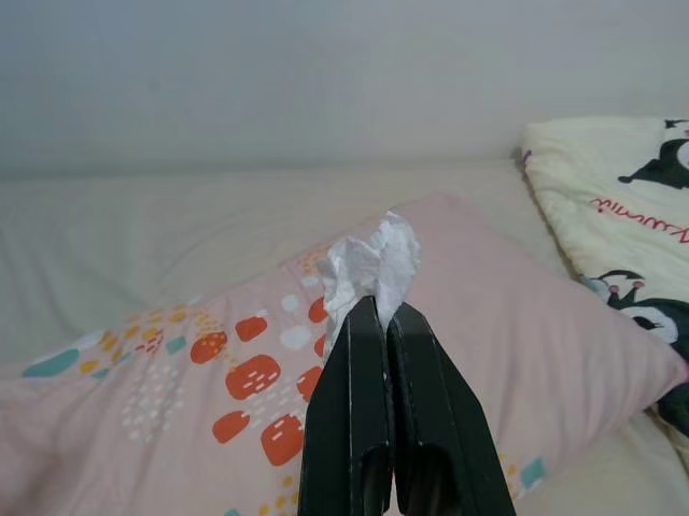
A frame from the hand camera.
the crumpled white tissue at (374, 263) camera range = 11.4 centimeters
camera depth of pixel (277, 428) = 35.4 centimeters
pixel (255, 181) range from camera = 87.8 centimeters
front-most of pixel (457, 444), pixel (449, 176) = pixel (457, 444)
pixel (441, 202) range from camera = 62.7 centimeters
